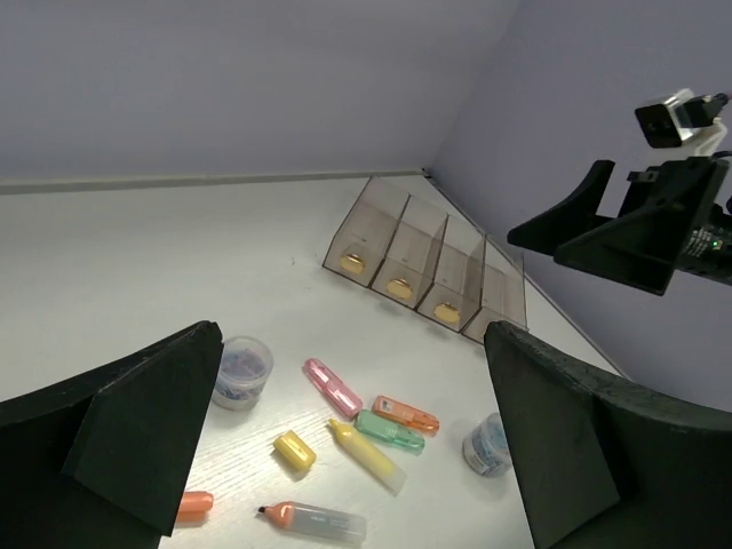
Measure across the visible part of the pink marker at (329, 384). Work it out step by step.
True span ≈ 8.4 cm
Edge pixels: (306, 361), (357, 412)
Span in the image = √((357 − 306)² + (412 − 361)²) = 72 px
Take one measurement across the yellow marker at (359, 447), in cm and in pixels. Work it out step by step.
True span ≈ 10.3 cm
Edge pixels: (329, 421), (403, 485)
Span in the image = √((403 − 329)² + (485 − 421)²) = 98 px
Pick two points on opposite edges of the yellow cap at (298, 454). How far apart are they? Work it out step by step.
True span ≈ 4.3 cm
Edge pixels: (280, 435), (310, 466)
Span in the image = √((310 − 280)² + (466 − 435)²) = 43 px
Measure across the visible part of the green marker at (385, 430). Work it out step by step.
True span ≈ 8.5 cm
Edge pixels: (357, 417), (422, 448)
Span in the image = √((422 − 357)² + (448 − 417)²) = 72 px
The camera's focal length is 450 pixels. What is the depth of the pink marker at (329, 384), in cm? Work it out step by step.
Depth = focal length × true span / span in the image = 450 × 8.4 / 72 = 52.5 cm
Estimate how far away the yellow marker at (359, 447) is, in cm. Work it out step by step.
Depth = focal length × true span / span in the image = 450 × 10.3 / 98 = 47.3 cm
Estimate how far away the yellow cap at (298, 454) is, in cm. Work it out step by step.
Depth = focal length × true span / span in the image = 450 × 4.3 / 43 = 45.0 cm
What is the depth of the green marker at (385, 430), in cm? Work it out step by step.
Depth = focal length × true span / span in the image = 450 × 8.5 / 72 = 53.1 cm
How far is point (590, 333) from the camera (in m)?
0.858
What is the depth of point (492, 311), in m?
0.645
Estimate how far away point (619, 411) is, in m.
0.073
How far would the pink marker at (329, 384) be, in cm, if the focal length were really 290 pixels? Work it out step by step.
Depth = focal length × true span / span in the image = 290 × 8.4 / 72 = 33.8 cm
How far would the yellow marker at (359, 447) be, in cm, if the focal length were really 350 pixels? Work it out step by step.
Depth = focal length × true span / span in the image = 350 × 10.3 / 98 = 36.8 cm
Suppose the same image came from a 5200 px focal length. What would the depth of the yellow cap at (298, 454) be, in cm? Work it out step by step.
Depth = focal length × true span / span in the image = 5200 × 4.3 / 43 = 520.0 cm
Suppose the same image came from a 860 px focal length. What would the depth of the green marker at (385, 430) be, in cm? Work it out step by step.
Depth = focal length × true span / span in the image = 860 × 8.5 / 72 = 101.5 cm
